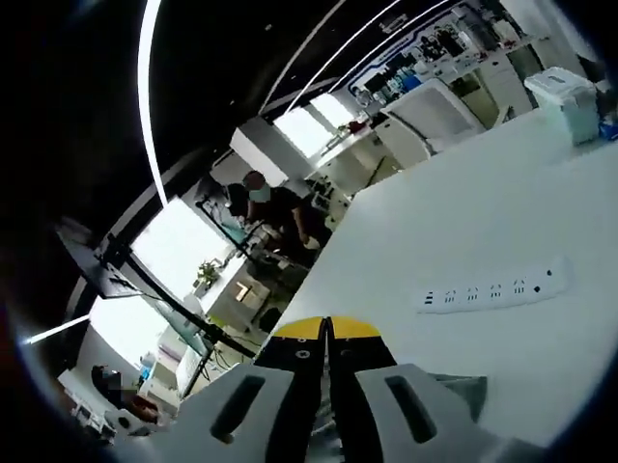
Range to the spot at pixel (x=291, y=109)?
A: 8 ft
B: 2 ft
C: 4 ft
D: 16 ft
D
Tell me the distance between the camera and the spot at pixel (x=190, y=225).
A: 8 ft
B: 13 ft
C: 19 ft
B
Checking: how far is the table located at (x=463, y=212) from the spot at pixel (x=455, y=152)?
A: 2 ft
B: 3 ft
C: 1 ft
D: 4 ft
C
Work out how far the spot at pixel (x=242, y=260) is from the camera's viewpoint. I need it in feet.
7 ft
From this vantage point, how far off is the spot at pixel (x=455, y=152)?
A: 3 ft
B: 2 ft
B
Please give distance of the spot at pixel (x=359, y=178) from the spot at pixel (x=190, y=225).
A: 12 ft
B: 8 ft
A
